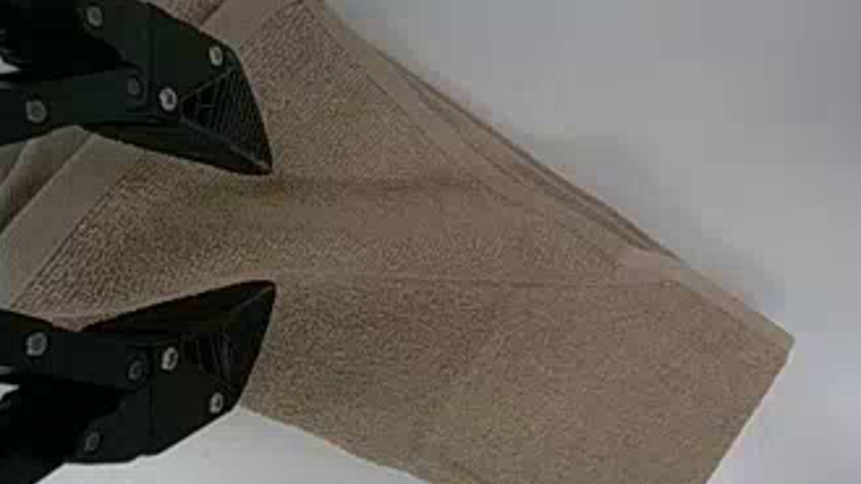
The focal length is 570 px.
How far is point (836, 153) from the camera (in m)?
0.365
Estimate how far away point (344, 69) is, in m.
0.263
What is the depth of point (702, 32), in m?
0.314
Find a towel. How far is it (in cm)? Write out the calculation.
Position in the image: (535, 346)
Edge pixels: (317, 432), (464, 117)
Span in the image = sqrt((464 - 317)^2 + (432 - 117)^2) = 348 px
Real span: about 17.3 cm
Distance from the camera = focal length * real span / span in the image = 570 * 17.3 / 348 = 28.3 cm
